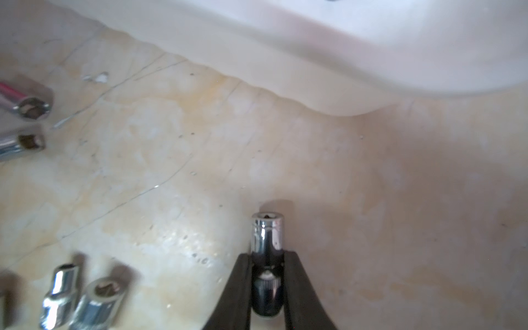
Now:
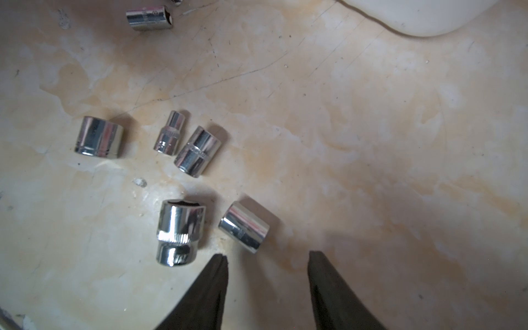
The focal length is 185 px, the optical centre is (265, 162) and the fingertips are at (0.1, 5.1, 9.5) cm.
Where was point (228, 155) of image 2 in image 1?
[141, 298]
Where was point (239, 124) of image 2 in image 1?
[148, 257]
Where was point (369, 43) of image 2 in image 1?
[290, 126]
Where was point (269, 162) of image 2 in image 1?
[191, 298]
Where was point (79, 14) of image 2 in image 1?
out of view
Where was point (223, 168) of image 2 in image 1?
[137, 314]
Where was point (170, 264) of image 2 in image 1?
out of view
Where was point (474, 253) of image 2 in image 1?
out of view
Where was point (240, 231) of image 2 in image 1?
out of view
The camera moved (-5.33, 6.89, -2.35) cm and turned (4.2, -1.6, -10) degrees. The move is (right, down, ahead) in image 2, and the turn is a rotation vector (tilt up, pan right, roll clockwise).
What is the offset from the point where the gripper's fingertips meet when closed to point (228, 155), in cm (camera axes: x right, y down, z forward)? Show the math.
In image 1: (141, 298)
Lens distortion: small
Without the rotation = (141, 298) rotated by (-4.2, 1.6, 10) degrees = (118, 292)
Shift in y = 292 - 155 = 137 px
Pixels from centre = 292 - 162 = 130 px
Depth = (focal length × move down - pixels from centre × move ahead) / shift = (185 × 6.89 - 130 × (-2.35)) / 137 = (1274.65 - (-305.5)) / 137 = 1580.15 / 137 = 11.5 cm
Right of the camera = (x - centre x) × depth / focal length = (228 - 265) × 11.5 / 185 = -2.3 cm
Down from the camera = (y - centre y) × depth / focal length = (155 - 162) × 11.5 / 185 = -0.4 cm
From the fingertips = (right, down, depth) - fingertips = (-2.3, -0.4, 11.5) - (0.1, 5.1, 9.5) = (-2.4, -5.5, 2.0) cm
Between the fingers? no
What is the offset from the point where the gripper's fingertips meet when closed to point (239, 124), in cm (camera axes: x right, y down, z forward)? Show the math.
In image 1: (148, 257)
Lens distortion: small
Without the rotation = (148, 257) rotated by (-4.2, 1.6, 10) degrees = (135, 251)
Shift in y = 251 - 124 = 127 px
Pixels from centre = 251 - 162 = 89 px
Depth = (focal length × move down - pixels from centre × move ahead) / shift = (185 × 6.89 - 89 × (-2.35)) / 127 = (1274.65 - (-209.15)) / 127 = 1483.8 / 127 = 11.7 cm
Right of the camera ≈ -1.6 cm
Down from the camera ≈ -2.2 cm
From the fingertips = (right, down, depth) - fingertips = (-1.6, -2.2, 11.7) - (0.1, 5.1, 9.5) = (-1.7, -7.3, 2.2) cm
Between the fingers? no
